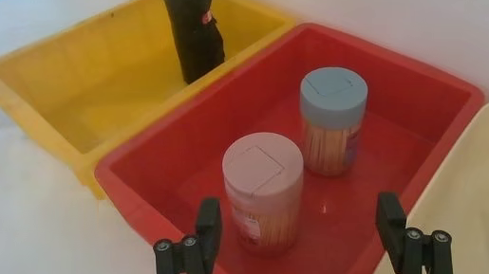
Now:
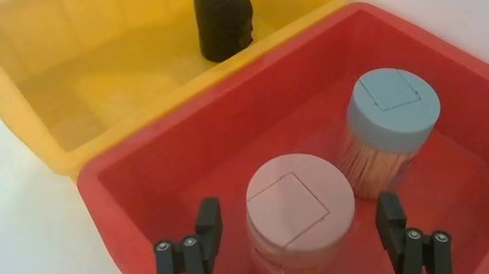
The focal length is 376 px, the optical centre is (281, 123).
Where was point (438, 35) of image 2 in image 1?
[371, 41]
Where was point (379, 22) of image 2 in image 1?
[323, 36]
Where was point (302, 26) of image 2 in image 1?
[261, 45]
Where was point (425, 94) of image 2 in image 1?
[356, 82]
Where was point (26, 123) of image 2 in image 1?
[49, 138]
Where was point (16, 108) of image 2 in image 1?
[40, 128]
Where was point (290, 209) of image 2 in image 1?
[254, 168]
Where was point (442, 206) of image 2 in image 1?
[391, 175]
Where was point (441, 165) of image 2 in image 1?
[388, 144]
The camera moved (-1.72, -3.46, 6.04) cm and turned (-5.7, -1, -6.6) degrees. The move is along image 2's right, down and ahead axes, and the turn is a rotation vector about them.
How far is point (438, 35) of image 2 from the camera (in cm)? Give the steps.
Match in image 1: (371, 41)
Lens distortion: small
Corrected for the turn = (371, 41) rotated by (5.7, 1, 6.6) degrees = (392, 12)
Disparity in x = 392 - 438 = -46 px
Pixels from centre = 392 - 281 = 111 px
Depth = (focal length * move right - pixels from centre * move ahead) / disparity = (376 * (-1.72) - 111 * 6.04) / (-46) = (-646.72 - 670.44) / (-46) = -1317.16 / (-46) = 28.6 cm
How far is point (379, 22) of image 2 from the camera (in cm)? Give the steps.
Match in image 1: (323, 36)
Lens distortion: small
Corrected for the turn = (323, 36) rotated by (5.7, 1, 6.6) degrees = (343, 1)
Disparity in x = 343 - 379 = -36 px
Pixels from centre = 343 - 281 = 62 px
Depth = (focal length * move right - pixels from centre * move ahead) / disparity = (376 * (-1.72) - 62 * 6.04) / (-36) = (-646.72 - 374.48) / (-36) = -1021.2 / (-36) = 28.4 cm
